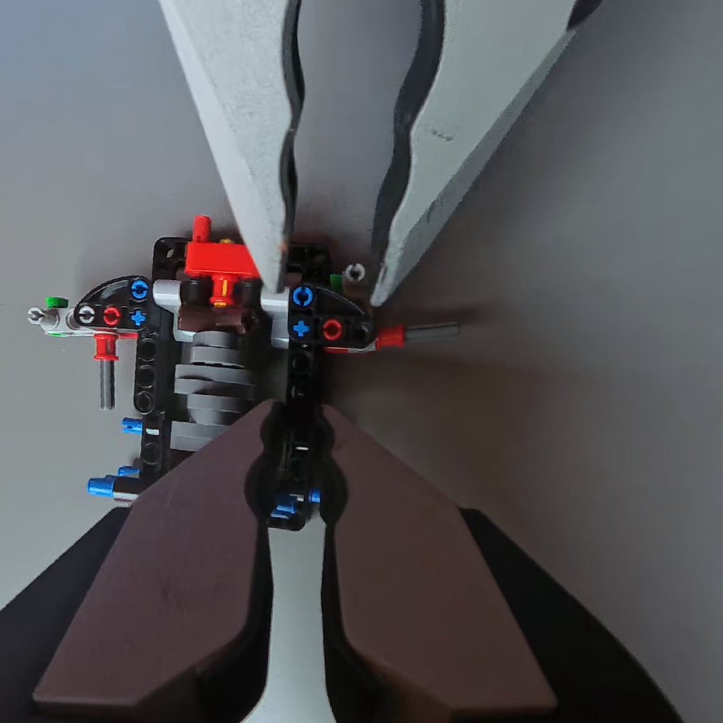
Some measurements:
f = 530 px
I'd like the distance from the camera to pixel x=556, y=709. I need it in cm. Answer: Pixel x=556, y=709 lies at roughly 6.0 centimeters from the camera.
Find which of pixel x=273, y=184 and pixel x=273, y=583 lies farther from the camera. Answer: Comparing pixel x=273, y=184 with pixel x=273, y=583, the object at greater depth is pixel x=273, y=583.
Please determine how far apart pixel x=687, y=107 and pixel x=273, y=583 are. I need it in cm. Answer: In the real scene, pixel x=687, y=107 and pixel x=273, y=583 are separated by 18.7 centimeters, point to point.
what depth is pixel x=35, y=526 at
I need it in cm. Answer: Pixel x=35, y=526 lies at roughly 16.7 centimeters from the camera.
Not the pixel distance, the real one: how far is pixel x=556, y=709 from pixel x=273, y=184? I need it in cm. Answer: The straight-line distance between pixel x=556, y=709 and pixel x=273, y=184 is 10.4 centimeters.
What is the distance between pixel x=35, y=526 and pixel x=722, y=196, measured point to point? I need it in cm. Answer: The real-world distance between pixel x=35, y=526 and pixel x=722, y=196 is approximately 23.9 centimeters.
I want to know how far pixel x=722, y=196 is from the camera. I need it in cm. Answer: From the viewpoint of this photo, pixel x=722, y=196 is 17.6 centimeters away.
